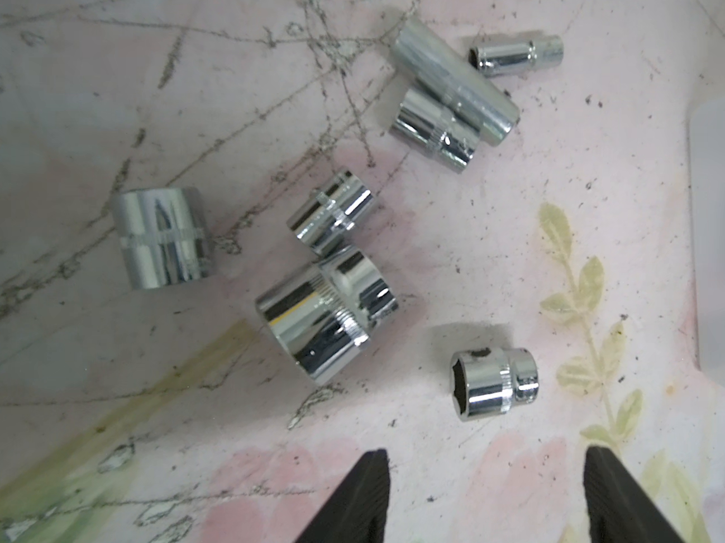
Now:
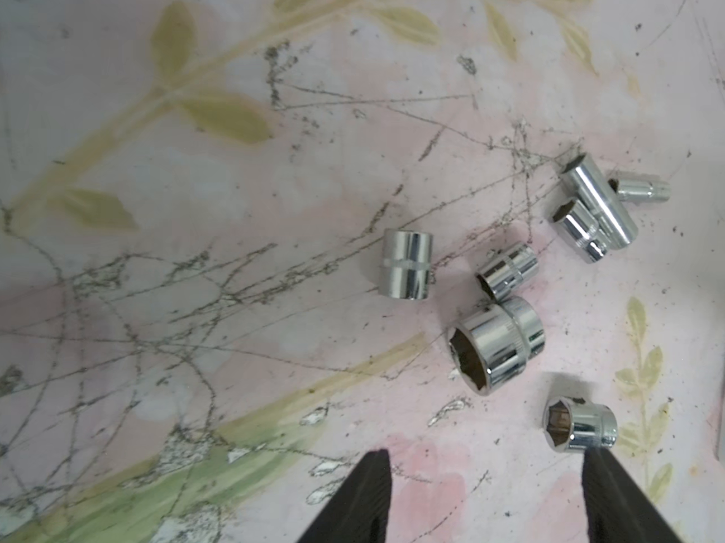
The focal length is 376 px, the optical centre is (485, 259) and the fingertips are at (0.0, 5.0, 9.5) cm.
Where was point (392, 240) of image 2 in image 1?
[123, 210]
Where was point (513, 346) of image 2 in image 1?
[334, 319]
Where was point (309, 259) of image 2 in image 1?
[29, 265]
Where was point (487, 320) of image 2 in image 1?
[293, 291]
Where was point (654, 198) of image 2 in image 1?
[546, 64]
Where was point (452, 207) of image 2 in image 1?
[235, 143]
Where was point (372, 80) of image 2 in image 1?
out of view
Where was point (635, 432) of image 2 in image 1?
[583, 366]
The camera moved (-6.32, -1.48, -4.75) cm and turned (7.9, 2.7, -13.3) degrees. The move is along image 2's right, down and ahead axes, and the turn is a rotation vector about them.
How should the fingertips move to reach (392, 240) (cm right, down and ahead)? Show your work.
In image 1: (123, 210)
Lens distortion: small
With the camera's turn undone = (123, 210) rotated by (-7.9, -2.7, 13.3) degrees = (113, 175)
Shift in x = 113 - 392 = -279 px
Pixels from centre = 113 - 485 = -372 px
Depth = (focal length * move right - pixels from centre * move ahead) / shift = (376 * (-6.32) - (-372) * (-4.75)) / (-279) = (-2376.32 - 1767) / (-279) = -4143.32 / (-279) = 14.9 cm
Right of the camera = (x - centre x) * depth / focal length = (392 - 485) * 14.9 / 376 = -3.7 cm
Down from the camera = (y - centre y) * depth / focal length = (240 - 259) * 14.9 / 376 = -0.8 cm
From the fingertips = (right, down, depth) - fingertips = (-3.7, -0.8, 14.9) - (0.0, 5.0, 9.5) = (-3.7, -5.8, 5.4) cm
Would the fingertips close on that exact spot? no
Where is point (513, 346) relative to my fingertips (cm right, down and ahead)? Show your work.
In image 1: (334, 319)
Lens distortion: small
With the camera's turn undone = (334, 319) rotated by (-7.9, -2.7, 13.3) degrees = (292, 334)
Shift in x = 292 - 513 = -221 px
Pixels from centre = 292 - 485 = -193 px
Depth = (focal length * move right - pixels from centre * move ahead) / shift = (376 * (-6.32) - (-193) * (-4.75)) / (-221) = (-2376.32 - 916.75) / (-221) = -3293.07 / (-221) = 14.9 cm
Right of the camera = (x - centre x) * depth / focal length = (513 - 485) * 14.9 / 376 = 1.1 cm
Down from the camera = (y - centre y) * depth / focal length = (346 - 259) * 14.9 / 376 = 3.4 cm
From the fingertips = (right, down, depth) - fingertips = (1.1, 3.4, 14.9) - (0.0, 5.0, 9.5) = (1.1, -1.6, 5.4) cm
Would the fingertips close on that exact spot? no
